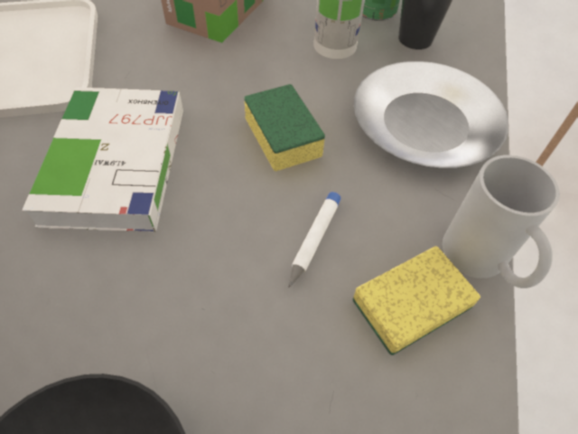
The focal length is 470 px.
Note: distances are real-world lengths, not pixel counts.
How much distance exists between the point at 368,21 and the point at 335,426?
583 millimetres

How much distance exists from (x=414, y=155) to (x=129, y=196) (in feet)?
1.053

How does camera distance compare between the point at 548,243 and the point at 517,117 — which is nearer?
the point at 548,243

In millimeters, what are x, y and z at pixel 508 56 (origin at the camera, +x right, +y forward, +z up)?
(960, 2047, 702)

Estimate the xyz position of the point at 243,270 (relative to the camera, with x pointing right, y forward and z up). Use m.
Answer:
(-0.045, 0.465, -0.053)

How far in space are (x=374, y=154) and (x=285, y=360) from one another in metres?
0.270

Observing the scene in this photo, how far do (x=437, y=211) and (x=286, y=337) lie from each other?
0.722ft

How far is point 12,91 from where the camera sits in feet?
1.968

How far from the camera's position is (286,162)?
532 mm

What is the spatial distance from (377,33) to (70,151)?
1.524ft

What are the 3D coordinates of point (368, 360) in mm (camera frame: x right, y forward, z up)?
(71, 417, -128)

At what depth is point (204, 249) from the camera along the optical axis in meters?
0.478

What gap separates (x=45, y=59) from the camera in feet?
2.096

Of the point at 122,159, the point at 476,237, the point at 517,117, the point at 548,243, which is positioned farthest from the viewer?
the point at 517,117

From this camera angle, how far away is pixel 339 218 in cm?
50.4

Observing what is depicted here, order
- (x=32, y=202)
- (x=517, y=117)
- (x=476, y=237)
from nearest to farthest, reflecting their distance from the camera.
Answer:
(x=476, y=237), (x=32, y=202), (x=517, y=117)

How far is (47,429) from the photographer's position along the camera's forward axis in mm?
361

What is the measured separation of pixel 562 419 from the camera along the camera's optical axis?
3.900ft

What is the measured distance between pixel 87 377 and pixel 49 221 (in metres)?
0.195

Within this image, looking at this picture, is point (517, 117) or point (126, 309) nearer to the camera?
point (126, 309)

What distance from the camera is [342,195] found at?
20.55 inches

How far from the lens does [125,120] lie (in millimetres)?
536
